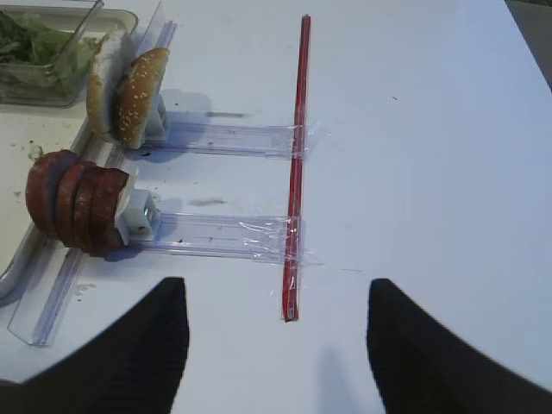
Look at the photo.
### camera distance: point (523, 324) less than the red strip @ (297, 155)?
Yep.

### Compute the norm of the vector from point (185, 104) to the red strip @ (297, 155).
135 mm.

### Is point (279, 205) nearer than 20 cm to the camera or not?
Nope.

